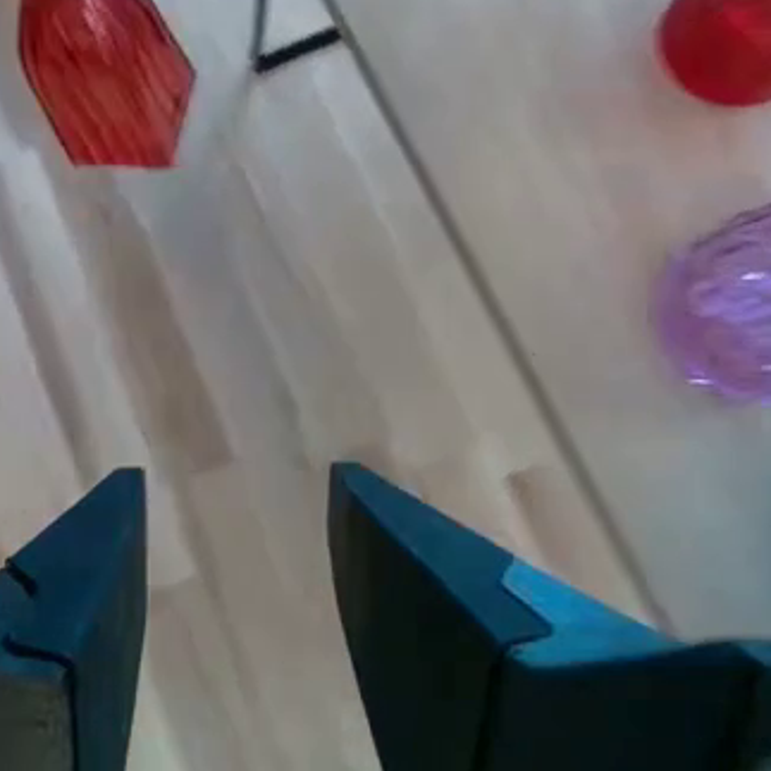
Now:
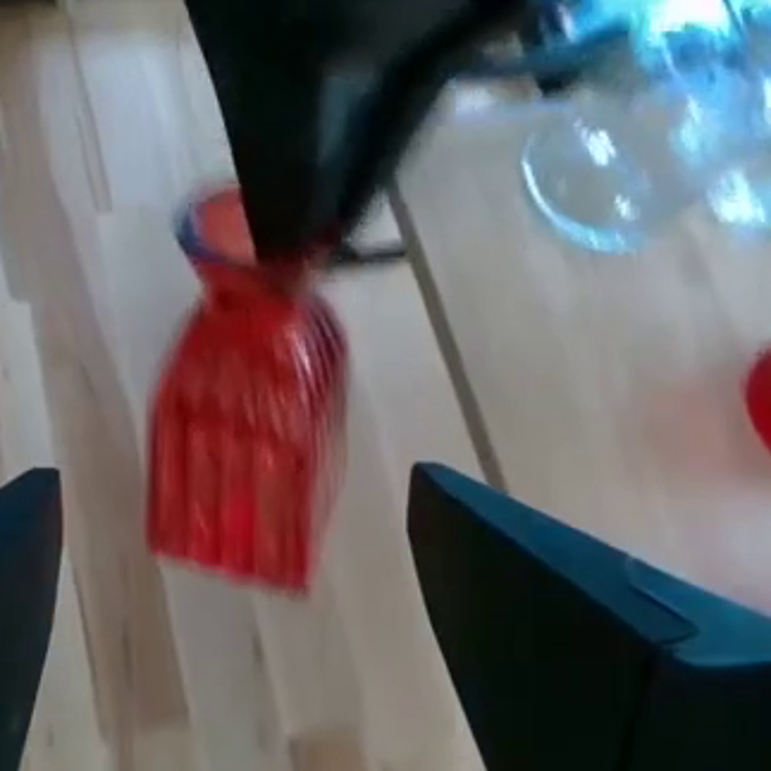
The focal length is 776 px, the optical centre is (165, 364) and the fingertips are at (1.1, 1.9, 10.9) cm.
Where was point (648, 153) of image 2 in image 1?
out of view
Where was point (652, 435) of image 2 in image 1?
[569, 105]
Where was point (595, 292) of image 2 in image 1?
out of view
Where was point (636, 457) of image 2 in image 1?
[554, 128]
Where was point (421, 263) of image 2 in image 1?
[347, 30]
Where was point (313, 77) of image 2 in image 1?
out of view
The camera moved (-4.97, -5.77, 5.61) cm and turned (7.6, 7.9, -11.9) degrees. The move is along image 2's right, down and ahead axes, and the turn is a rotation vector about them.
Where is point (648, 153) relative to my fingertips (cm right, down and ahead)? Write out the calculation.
In image 1: out of view, so can't triangulate
Estimated depth ≈ 26.4 cm
Right of the camera ≈ 16.6 cm
Down from the camera ≈ -7.2 cm
Offset = (right, down, depth) - fingertips = (16.6, -7.2, 26.4) - (1.1, 1.9, 10.9) = (15.5, -9.1, 15.5) cm
Between the fingers? no
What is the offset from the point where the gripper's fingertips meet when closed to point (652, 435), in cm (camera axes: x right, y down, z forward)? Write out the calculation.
In image 1: (569, 105)
Lens distortion: small
Corrected for the turn = (569, 105) rotated by (-7.6, -7.9, 11.9) degrees = (463, 296)
Parallax in x = 463 - 652 = -189 px
Pixels from centre = 463 - 165 = 298 px
Depth = (focal length × move right - pixels from centre × move ahead) / parallax = (776 × (-4.97) - 298 × 5.61) / (-189) = (-3856.72 - 1671.78) / (-189) = -5528.5 / (-189) = 29.3 cm
Right of the camera ≈ 18.6 cm
Down from the camera ≈ 2.7 cm
Offset = (right, down, depth) - fingertips = (18.6, 2.7, 29.3) - (1.1, 1.9, 10.9) = (17.5, 0.8, 18.4) cm
Between the fingers? no
